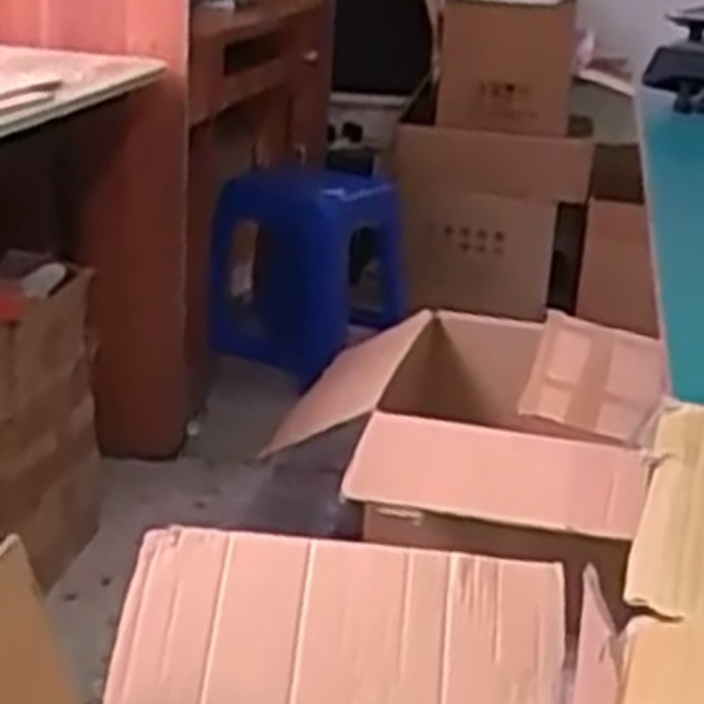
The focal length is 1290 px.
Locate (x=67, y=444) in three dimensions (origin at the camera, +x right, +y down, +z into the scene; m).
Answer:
(-0.446, 0.146, 2.041)

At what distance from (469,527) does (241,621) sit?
2.032 ft

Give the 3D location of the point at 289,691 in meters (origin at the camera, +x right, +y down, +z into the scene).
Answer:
(-0.055, 0.301, 1.136)

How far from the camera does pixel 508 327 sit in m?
2.470

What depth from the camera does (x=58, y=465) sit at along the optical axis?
6.517 feet

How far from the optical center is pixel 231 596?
119.4cm

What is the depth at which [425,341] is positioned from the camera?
2.406 metres

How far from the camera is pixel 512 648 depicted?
3.840 ft

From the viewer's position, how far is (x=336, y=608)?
1188mm

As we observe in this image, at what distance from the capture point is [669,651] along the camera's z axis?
0.466 metres

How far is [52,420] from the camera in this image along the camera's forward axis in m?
1.979

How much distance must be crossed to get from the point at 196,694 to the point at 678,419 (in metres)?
0.666

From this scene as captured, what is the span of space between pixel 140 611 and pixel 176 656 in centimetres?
6.1

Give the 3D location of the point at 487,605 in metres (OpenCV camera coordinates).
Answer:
(0.126, 0.236, 1.190)

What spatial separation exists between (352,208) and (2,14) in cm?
86.0

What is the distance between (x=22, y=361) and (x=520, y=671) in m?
1.036

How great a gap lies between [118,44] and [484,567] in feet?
4.878

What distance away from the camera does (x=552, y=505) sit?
1.724m
